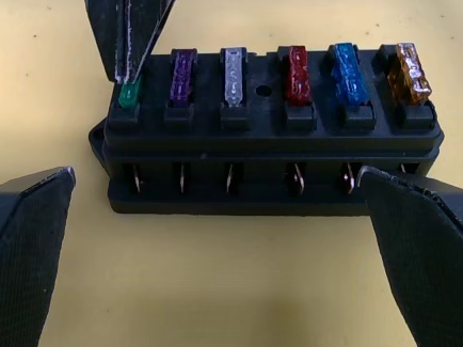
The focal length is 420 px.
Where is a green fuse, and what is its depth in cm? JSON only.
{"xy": [128, 99], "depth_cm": 11.6}
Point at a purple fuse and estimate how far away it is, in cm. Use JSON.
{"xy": [185, 57], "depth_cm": 12.2}
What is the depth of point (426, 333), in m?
0.074
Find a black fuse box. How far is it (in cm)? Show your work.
Position in the image: (266, 156)
Endpoints: (90, 133), (441, 130)
Size in the image = √((441 − 90)² + (133 − 130)²) = 351 px
Real size ≈ 10.5 cm
Distance = focal length × real size ÷ size in the image = 420 × 10.5 ÷ 351 = 12.6 cm
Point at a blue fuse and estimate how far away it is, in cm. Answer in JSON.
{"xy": [351, 92], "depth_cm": 11.3}
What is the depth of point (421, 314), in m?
0.076
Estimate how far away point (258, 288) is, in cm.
11.6
